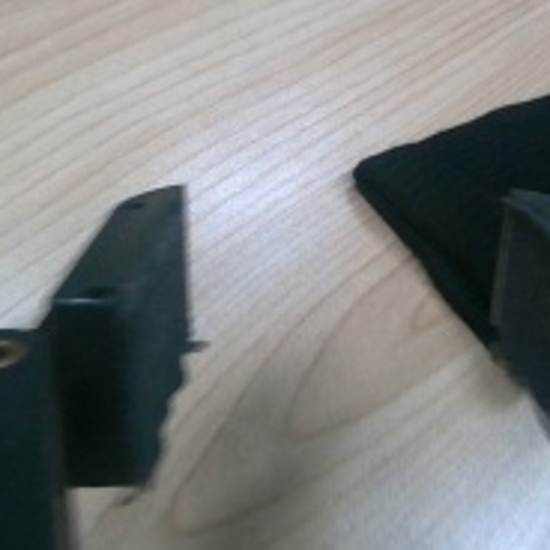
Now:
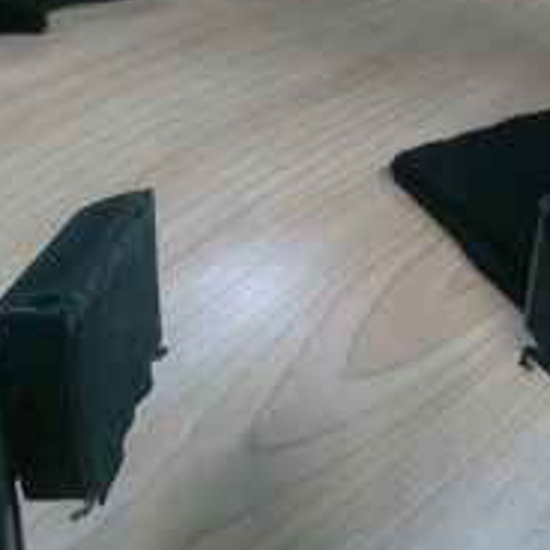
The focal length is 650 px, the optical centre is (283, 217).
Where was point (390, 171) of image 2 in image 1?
[351, 179]
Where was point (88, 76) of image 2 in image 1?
[9, 62]
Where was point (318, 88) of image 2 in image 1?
[278, 72]
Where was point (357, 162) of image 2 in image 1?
[315, 167]
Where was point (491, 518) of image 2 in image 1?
out of view
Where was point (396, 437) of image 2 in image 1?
[334, 514]
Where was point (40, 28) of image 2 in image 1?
out of view
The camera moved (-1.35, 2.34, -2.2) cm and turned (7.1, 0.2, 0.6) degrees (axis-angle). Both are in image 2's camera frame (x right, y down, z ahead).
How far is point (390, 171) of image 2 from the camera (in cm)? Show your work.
In image 1: (351, 179)
Lens distortion: small
With the camera's turn undone = (351, 179) rotated by (-7.1, -0.2, -0.6) degrees = (349, 259)
Disparity in y = 259 − 171 = 88 px
Pixels from centre = 259 − 217 = 42 px
Depth = (focal length × move down − pixels from centre × move ahead) / disparity = (650 × 2.34 − 42 × (-2.2)) / 88 = (1521 − (-92.4)) / 88 = 1613.4 / 88 = 18.3 cm
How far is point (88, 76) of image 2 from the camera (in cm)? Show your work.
In image 1: (9, 62)
Lens distortion: small
With the camera's turn undone = (9, 62) rotated by (-7.1, -0.2, -0.6) degrees = (11, 148)
Disparity in x = 11 − 88 = -77 px
Pixels from centre = 11 − 283 = -272 px
Depth = (focal length × move right − pixels from centre × move ahead) / disparity = (650 × (-1.35) − (-272) × (-2.2)) / (-77) = (-877.5 − 598.4) / (-77) = -1475.9 / (-77) = 19.2 cm
